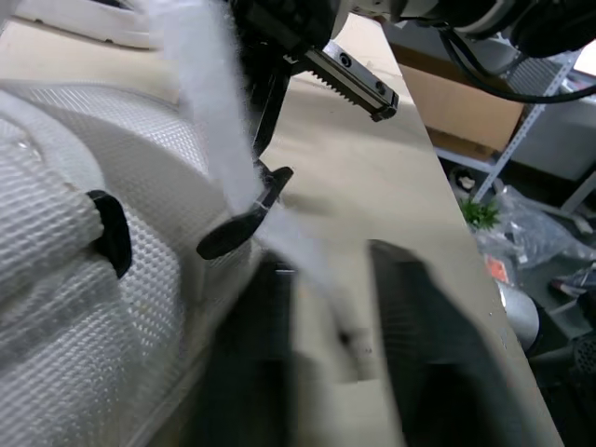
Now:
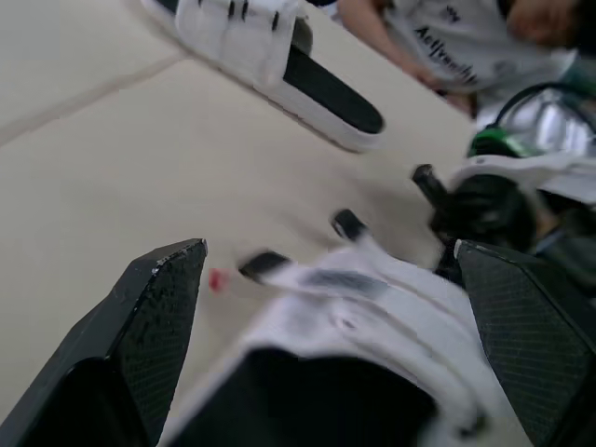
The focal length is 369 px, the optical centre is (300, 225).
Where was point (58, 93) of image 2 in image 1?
out of view
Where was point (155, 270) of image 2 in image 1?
on the gripper
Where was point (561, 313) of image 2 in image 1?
on the gripper
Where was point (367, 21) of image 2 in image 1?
out of view
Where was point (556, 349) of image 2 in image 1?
on the gripper
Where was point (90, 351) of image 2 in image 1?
on the gripper
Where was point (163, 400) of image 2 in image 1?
on the gripper
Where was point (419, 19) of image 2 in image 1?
out of view
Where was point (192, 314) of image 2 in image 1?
on the gripper
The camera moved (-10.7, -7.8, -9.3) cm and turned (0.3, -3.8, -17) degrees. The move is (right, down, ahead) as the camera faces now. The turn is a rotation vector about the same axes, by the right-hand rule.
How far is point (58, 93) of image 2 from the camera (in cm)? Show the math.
Same point in image 1: out of view, so can't triangulate
Depth by eye ≈ 20.3 cm
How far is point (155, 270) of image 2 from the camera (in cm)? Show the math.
Same point in image 1: it moves with the camera, so can't triangulate
Depth by eye ≈ 7.1 cm
